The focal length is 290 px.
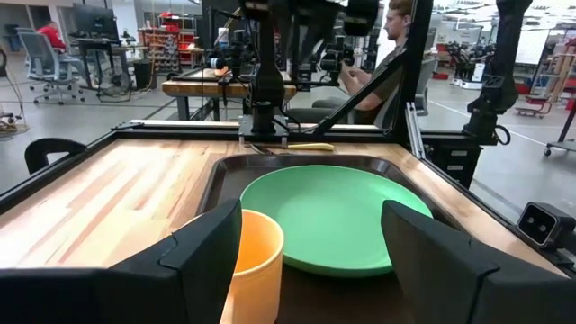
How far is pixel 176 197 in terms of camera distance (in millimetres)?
481

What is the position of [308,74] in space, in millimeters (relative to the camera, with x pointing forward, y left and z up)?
(2314, -146, 716)

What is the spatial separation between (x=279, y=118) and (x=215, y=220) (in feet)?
2.414

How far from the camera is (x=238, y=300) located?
207 millimetres

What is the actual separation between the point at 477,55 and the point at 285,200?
5281 mm

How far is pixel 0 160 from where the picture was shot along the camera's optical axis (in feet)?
8.888

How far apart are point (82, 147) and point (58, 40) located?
5.323m

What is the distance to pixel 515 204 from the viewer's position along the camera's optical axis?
211.8cm

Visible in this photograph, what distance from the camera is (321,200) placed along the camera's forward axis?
0.480 m

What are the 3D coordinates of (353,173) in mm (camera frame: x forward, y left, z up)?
(504, -110, -15)

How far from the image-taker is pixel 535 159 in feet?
9.705

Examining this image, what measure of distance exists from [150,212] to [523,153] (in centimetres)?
383.8

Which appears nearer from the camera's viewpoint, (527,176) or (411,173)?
(411,173)

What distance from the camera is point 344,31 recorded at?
421mm

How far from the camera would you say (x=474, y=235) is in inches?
16.40

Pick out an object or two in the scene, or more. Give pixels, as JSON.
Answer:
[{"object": "person", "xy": [399, 41]}, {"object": "cup", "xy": [256, 262]}]

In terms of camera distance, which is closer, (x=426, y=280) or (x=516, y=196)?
(x=426, y=280)

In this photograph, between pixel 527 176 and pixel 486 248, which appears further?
pixel 527 176
